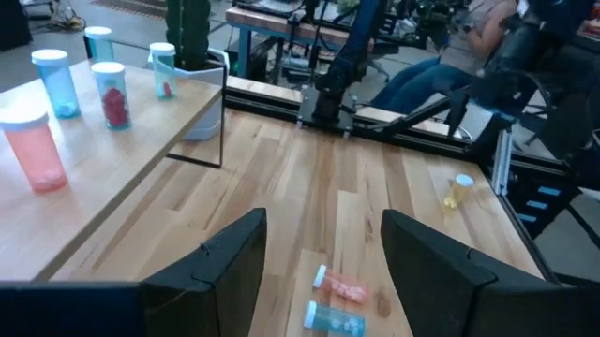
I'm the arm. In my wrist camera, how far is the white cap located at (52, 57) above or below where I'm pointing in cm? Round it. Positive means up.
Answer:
+6
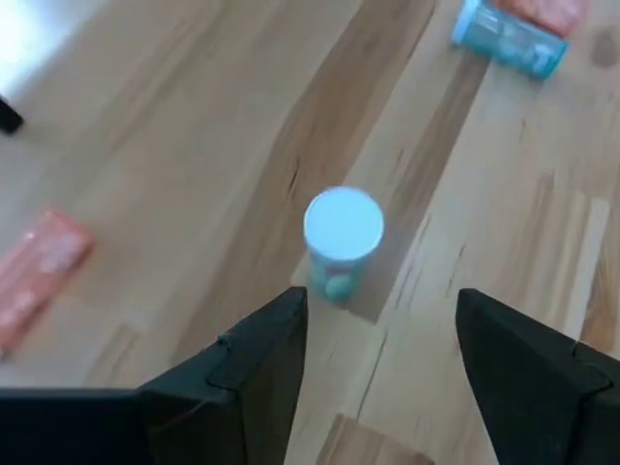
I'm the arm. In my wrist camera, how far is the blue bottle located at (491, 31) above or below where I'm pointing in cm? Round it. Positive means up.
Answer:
+8
